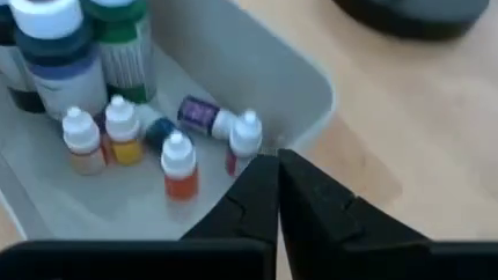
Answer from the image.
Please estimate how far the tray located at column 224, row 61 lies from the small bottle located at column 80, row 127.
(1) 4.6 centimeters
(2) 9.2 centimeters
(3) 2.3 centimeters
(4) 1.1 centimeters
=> (2)
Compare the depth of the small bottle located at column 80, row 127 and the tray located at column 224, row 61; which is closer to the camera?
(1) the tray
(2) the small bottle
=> (2)
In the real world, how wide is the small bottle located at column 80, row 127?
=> 1.7 centimeters
